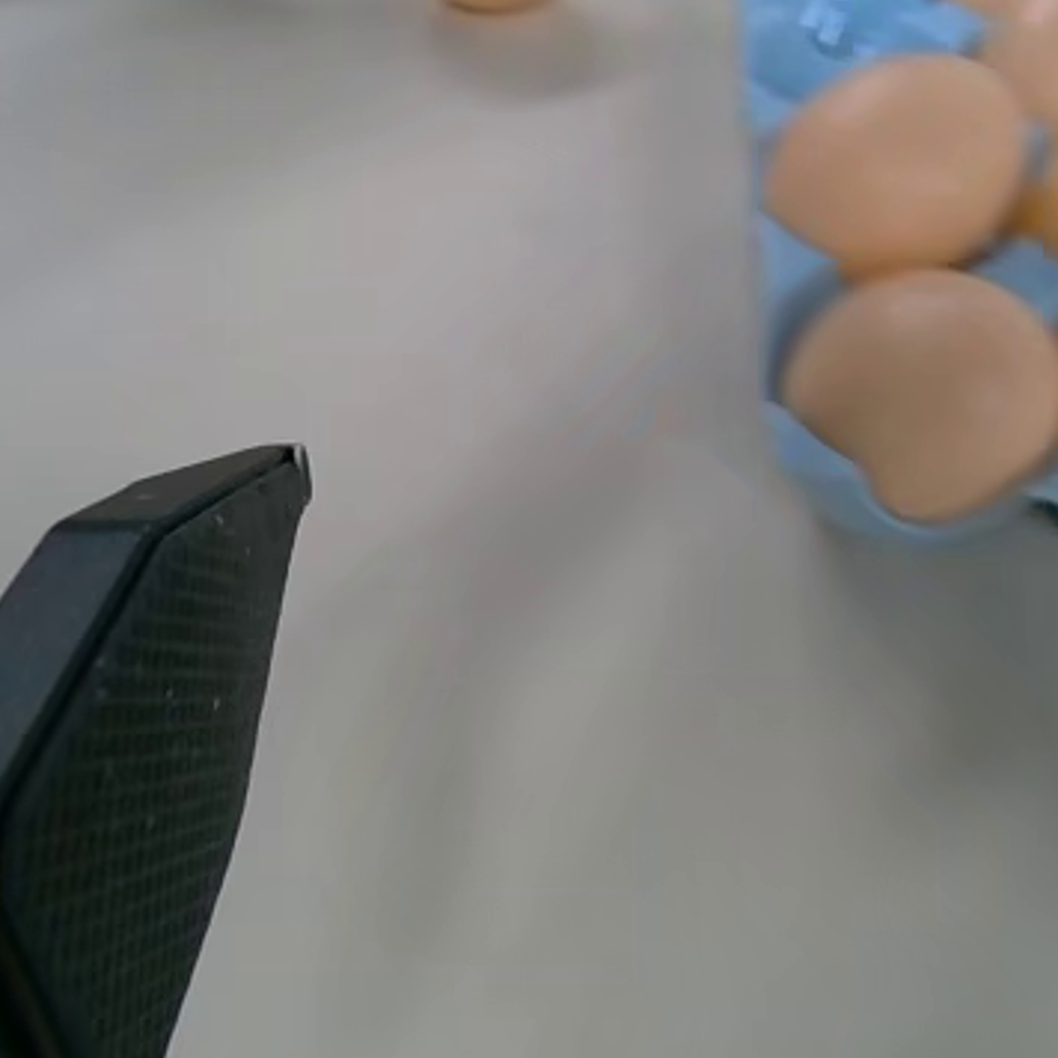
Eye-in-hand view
The camera sees the egg near (931, 372) at a depth of 186 millimetres.
The breadth of the egg near (931, 372) is about 41 millimetres.
